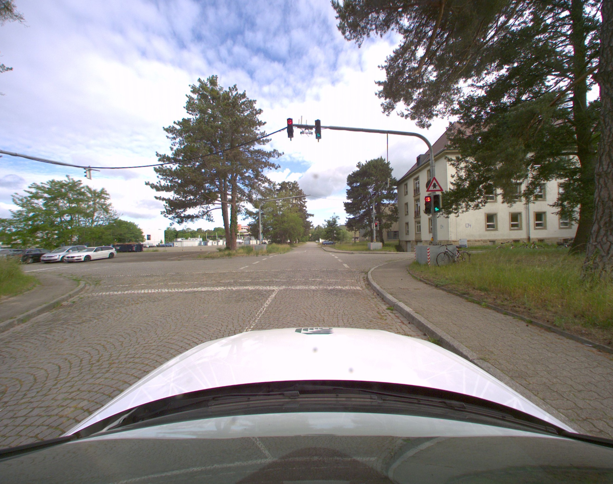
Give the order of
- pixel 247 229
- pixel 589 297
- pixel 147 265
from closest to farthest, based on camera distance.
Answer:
1. pixel 589 297
2. pixel 147 265
3. pixel 247 229

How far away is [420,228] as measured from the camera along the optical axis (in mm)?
36511

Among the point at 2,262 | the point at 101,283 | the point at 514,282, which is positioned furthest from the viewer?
the point at 101,283

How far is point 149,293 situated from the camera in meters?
7.31

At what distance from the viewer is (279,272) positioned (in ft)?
35.9

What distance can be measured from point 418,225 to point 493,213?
34.4 ft

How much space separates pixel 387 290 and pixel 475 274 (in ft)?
7.23

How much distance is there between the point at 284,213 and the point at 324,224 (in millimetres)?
10203

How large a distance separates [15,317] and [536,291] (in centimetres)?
1098

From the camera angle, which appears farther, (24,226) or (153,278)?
(24,226)

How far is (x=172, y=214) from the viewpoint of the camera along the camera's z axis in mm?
27055

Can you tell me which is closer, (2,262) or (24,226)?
(2,262)

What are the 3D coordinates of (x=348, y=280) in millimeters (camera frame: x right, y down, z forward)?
(1459, 1540, 8965)

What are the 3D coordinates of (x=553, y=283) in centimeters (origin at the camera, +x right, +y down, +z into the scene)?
(437, 75, 413)

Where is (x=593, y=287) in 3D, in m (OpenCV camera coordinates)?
(4.21, 0.68, 3.41)

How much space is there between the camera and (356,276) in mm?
9984

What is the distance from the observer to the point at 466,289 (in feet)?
18.5

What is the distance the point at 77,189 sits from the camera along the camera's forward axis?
1188 inches

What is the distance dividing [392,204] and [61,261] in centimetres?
4837

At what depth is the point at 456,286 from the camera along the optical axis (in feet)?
19.7

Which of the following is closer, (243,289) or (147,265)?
(243,289)

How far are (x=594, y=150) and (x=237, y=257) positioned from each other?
23.2 meters

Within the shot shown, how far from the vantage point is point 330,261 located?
50.7ft
